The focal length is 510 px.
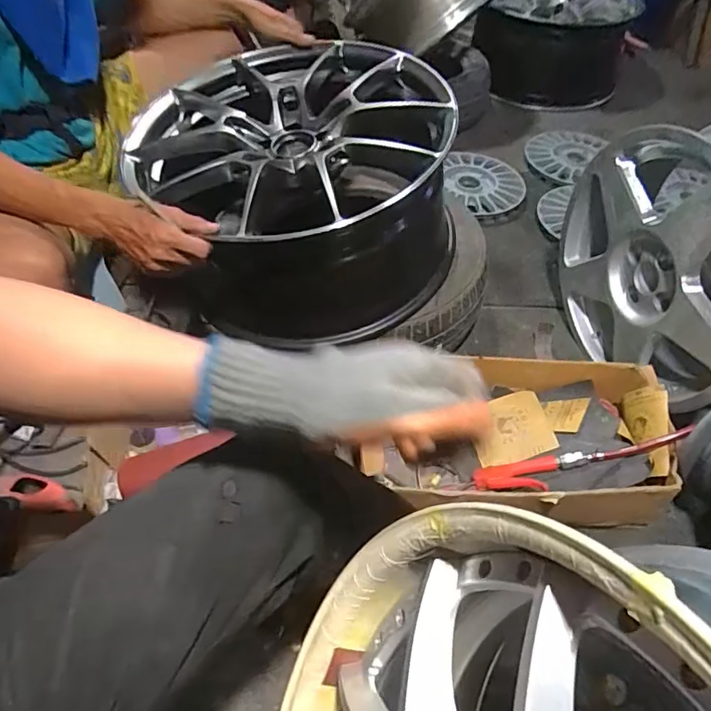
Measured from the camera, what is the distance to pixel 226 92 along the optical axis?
0.95 m

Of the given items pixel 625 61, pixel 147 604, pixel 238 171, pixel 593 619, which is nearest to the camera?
pixel 593 619

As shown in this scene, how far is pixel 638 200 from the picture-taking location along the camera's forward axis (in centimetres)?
78.4

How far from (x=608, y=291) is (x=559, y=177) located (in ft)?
1.92

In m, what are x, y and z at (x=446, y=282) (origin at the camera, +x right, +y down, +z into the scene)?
(0.166, -0.127, 0.903)

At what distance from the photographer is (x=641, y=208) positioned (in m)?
0.78

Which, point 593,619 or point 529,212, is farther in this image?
point 529,212

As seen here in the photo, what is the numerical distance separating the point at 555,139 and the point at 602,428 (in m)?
1.00

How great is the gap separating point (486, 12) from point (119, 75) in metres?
1.11

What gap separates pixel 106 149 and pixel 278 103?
319 mm

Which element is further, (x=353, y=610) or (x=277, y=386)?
(x=353, y=610)

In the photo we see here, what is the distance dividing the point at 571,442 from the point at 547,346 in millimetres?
264

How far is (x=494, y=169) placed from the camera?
1.37 meters

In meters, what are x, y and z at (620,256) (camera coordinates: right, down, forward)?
(0.463, -0.170, 0.859)

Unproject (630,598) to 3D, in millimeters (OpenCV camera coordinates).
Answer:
(126, 111, 214)

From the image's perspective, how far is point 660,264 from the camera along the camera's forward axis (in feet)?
2.60

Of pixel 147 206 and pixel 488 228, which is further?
pixel 488 228

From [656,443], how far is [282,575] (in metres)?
0.61

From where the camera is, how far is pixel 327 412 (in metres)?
0.30

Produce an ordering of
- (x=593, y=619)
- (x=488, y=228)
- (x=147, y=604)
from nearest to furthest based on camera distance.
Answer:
1. (x=593, y=619)
2. (x=147, y=604)
3. (x=488, y=228)

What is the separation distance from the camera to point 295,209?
2.750 feet

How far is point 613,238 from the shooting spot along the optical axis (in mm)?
859

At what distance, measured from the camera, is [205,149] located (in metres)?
0.82
